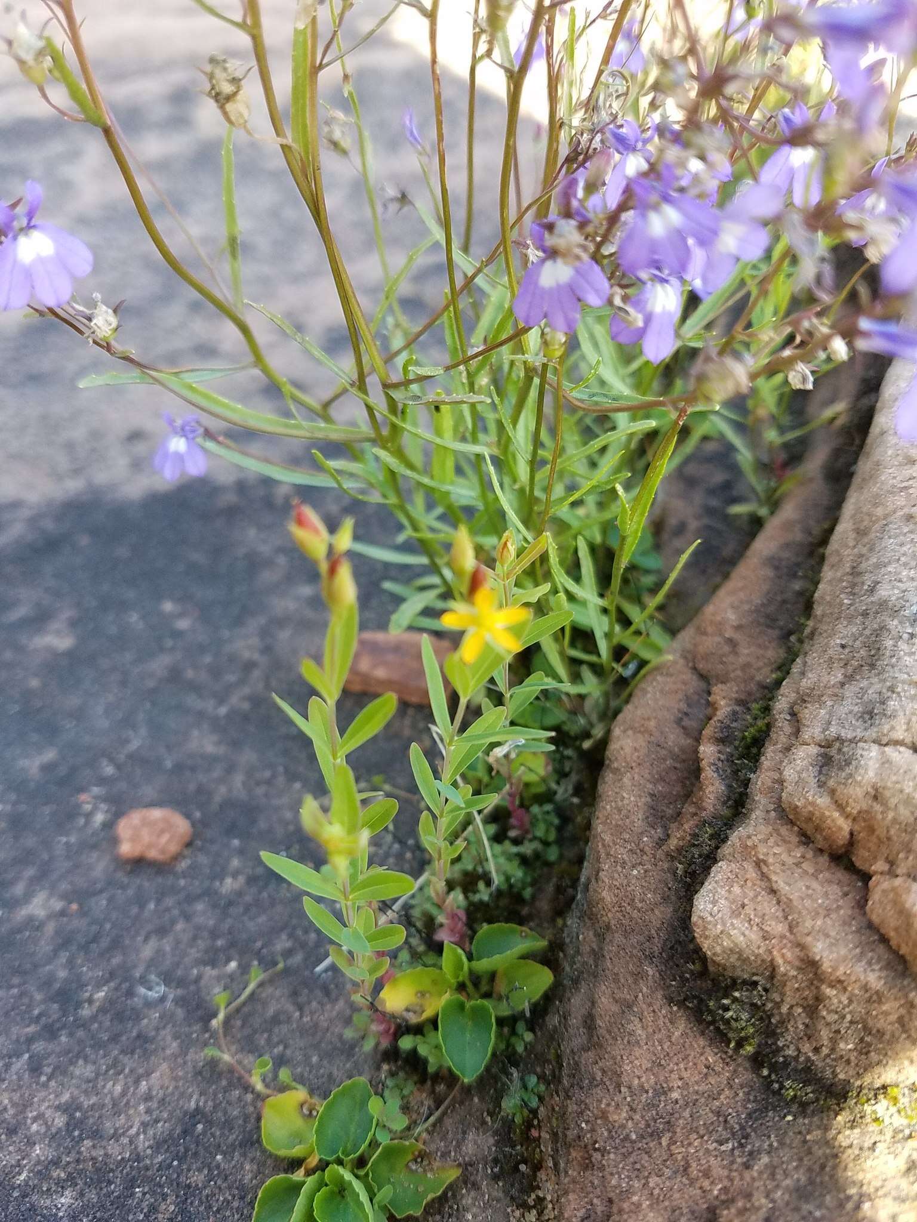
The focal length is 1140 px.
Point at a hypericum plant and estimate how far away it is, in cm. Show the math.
Pixel: (438, 793)
Opposite edges: (457, 534), (462, 1077)
Size in pixels = √((462 - 457)² + (1077 - 534)²) = 543 px
Physical size ≈ 6.8 cm
Depth = focal length × physical size / size in pixels = 1140 × 6.8 / 543 = 14.3 cm
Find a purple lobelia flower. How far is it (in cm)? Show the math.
Pixel: (560, 278)
Opposite edges: (551, 327), (570, 219)
Size in pixels = √((570 - 551)² + (327 - 219)²) = 110 px
Physical size ≈ 1.3 cm
Depth = focal length × physical size / size in pixels = 1140 × 1.3 / 110 = 13.5 cm
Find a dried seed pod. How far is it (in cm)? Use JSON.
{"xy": [229, 89], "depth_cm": 13.5}
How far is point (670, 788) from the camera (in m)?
0.161
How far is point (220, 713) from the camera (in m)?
0.218
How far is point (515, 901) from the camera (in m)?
0.180
